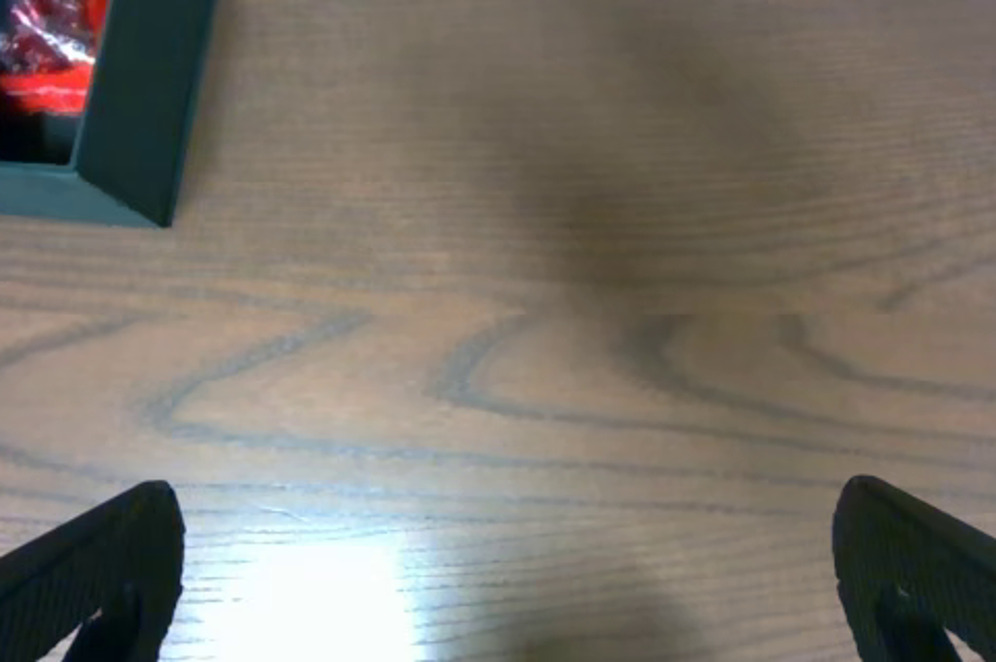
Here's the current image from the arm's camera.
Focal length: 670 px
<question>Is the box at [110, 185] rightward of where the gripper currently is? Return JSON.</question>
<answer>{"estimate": false}</answer>
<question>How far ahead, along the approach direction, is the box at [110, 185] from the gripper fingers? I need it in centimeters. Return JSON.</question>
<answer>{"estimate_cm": 19.9}</answer>
